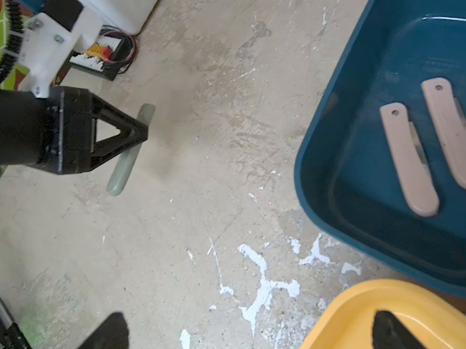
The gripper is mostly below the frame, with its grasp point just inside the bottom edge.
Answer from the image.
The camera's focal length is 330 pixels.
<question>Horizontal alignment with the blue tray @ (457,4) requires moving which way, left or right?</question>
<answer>Right</answer>
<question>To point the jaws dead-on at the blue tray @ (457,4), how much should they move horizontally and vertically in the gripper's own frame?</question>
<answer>Right 7.6 inches, up 2.4 inches</answer>
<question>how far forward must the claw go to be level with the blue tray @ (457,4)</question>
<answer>10.4 inches</answer>
